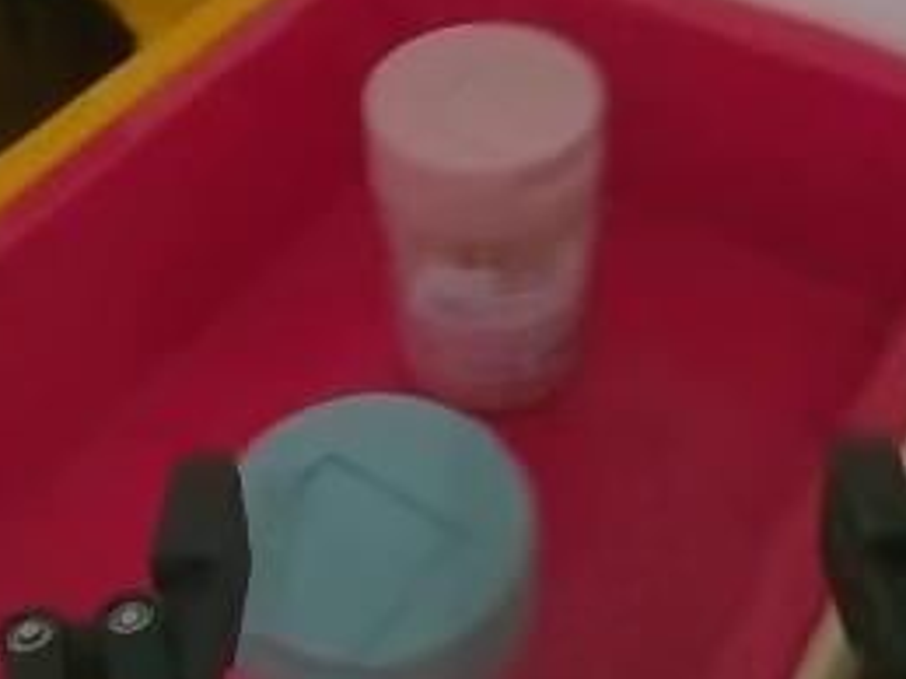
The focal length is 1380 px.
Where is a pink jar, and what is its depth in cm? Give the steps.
Position in the image: (484, 113)
Opposite edges: (383, 217), (592, 217)
Size in the image = 592 - 383 = 209 px
Real size ≈ 4.5 cm
Distance = focal length · real size / size in the image = 1380 · 4.5 / 209 = 29.7 cm
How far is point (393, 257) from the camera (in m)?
0.30
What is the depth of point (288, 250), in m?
0.36
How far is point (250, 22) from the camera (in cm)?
33.2
